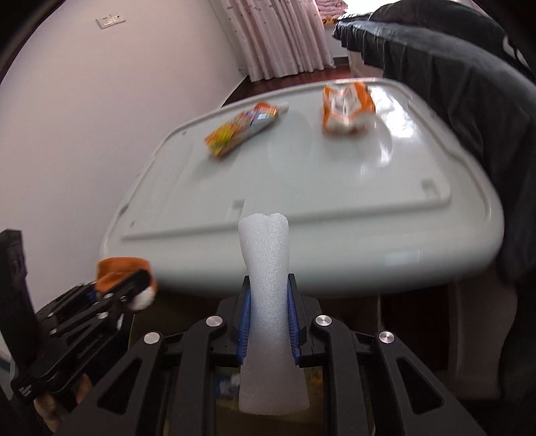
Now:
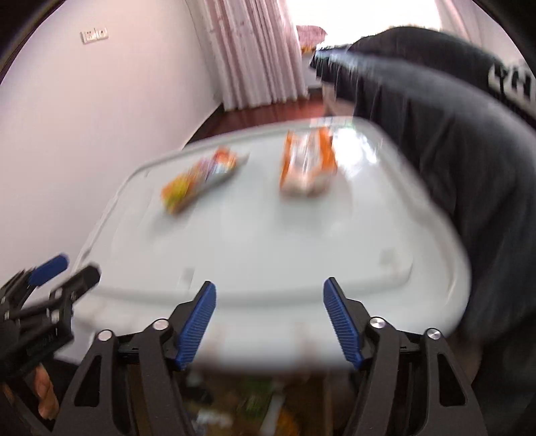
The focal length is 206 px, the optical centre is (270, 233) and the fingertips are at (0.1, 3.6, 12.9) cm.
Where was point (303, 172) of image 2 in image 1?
[344, 113]
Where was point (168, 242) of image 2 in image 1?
[214, 183]
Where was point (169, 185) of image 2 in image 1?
[213, 133]
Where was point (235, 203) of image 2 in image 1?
[280, 144]
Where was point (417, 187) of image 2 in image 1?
[447, 134]
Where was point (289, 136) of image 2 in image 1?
[327, 86]
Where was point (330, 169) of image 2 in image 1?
[368, 111]
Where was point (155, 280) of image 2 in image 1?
[203, 216]
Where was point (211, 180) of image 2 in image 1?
[255, 126]
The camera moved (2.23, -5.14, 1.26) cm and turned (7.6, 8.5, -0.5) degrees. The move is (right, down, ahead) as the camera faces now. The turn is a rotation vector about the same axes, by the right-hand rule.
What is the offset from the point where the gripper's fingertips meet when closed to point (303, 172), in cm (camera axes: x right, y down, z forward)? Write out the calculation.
In image 1: (344, 113)
Lens distortion: too large to triangulate
Depth: about 27.0 cm
Right of the camera: about 4.4 cm
Down from the camera: about -8.3 cm
Offset = (right, down, depth) - fingertips = (4.4, -8.3, 27.0) - (0.1, 3.6, 12.9) = (4.3, -11.9, 14.1) cm
Would closing now pinch that exact spot? no
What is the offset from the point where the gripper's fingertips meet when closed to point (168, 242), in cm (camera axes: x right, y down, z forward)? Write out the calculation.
In image 1: (214, 183)
Lens distortion: too large to triangulate
Depth: about 27.1 cm
Right of the camera: about -14.8 cm
Down from the camera: about 1.4 cm
Offset = (right, down, depth) - fingertips = (-14.8, 1.4, 27.1) - (0.1, 3.6, 12.9) = (-14.9, -2.2, 14.2) cm
Would closing now pinch that exact spot? no
